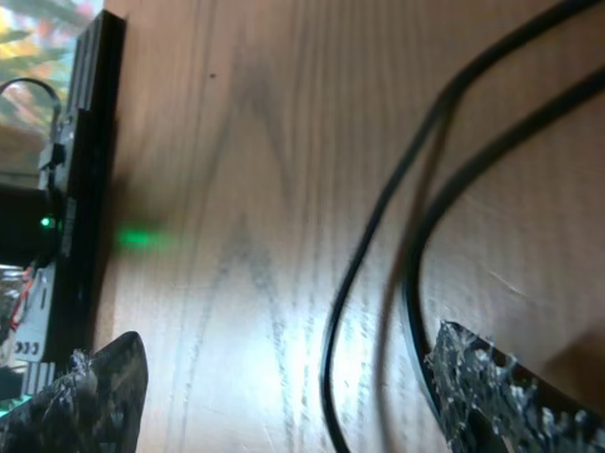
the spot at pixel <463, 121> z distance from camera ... 14.4 cm
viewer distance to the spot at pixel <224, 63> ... 24.6 cm
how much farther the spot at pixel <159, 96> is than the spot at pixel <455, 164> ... 15.2 cm
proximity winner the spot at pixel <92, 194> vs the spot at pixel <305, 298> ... the spot at pixel <305, 298>
